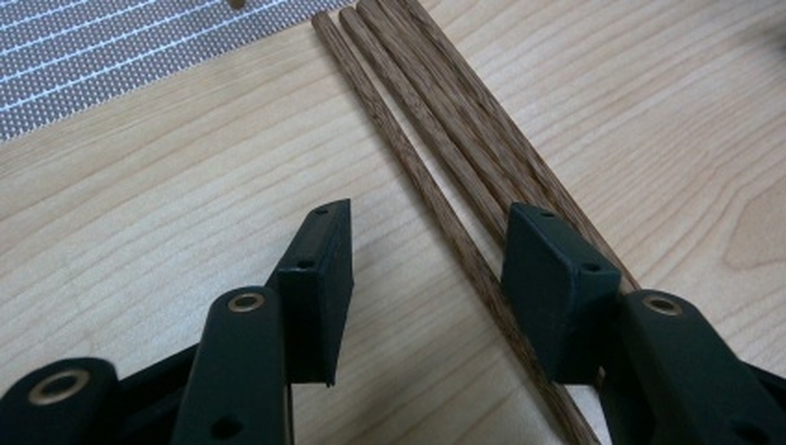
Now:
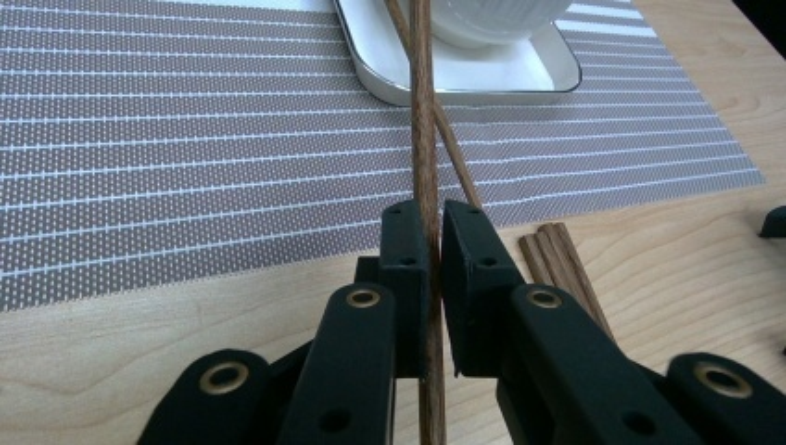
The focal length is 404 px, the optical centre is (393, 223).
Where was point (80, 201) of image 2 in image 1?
out of view
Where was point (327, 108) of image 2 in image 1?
out of view
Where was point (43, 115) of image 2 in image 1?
out of view
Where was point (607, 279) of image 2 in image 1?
[484, 31]
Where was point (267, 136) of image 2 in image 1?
out of view
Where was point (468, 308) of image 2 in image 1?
on the gripper
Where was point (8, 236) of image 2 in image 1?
out of view
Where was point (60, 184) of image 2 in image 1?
out of view
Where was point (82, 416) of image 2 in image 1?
out of view
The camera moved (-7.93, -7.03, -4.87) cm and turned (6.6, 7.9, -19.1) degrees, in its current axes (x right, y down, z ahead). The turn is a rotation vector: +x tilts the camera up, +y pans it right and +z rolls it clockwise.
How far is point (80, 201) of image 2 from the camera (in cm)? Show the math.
Same point in image 1: out of view, so can't triangulate
Depth ~ 14.8 cm
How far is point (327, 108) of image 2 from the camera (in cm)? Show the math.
Same point in image 1: out of view, so can't triangulate
Depth ~ 20.2 cm
